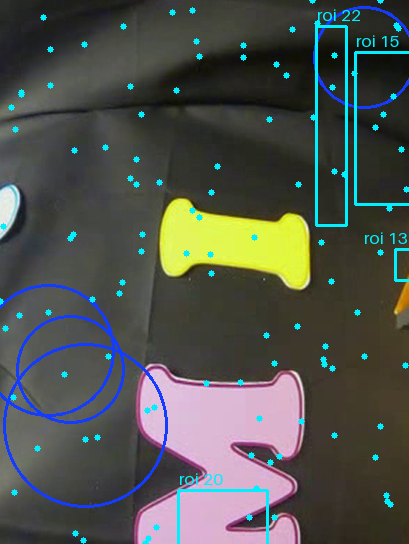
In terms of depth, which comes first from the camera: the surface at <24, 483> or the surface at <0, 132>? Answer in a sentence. Looking at the surface at <24, 483> and the surface at <0, 132>, the camera sits closer to the surface at <24, 483>.
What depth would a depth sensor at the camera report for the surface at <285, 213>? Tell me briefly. The surface at <285, 213> is at a depth of 852 mm.
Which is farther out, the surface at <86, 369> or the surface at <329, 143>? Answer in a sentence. Measured from the camera, the farther of the surface at <86, 369> and the surface at <329, 143> is the surface at <329, 143>.
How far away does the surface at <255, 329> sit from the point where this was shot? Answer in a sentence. The camera is separated from the surface at <255, 329> by 741 mm.
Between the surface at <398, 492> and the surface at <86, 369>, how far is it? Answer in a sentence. The distance of the surface at <86, 369> from the surface at <398, 492> is about 669 mm.
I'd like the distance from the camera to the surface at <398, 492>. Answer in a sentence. In this image, the depth of the surface at <398, 492> is roughly 653 mm.
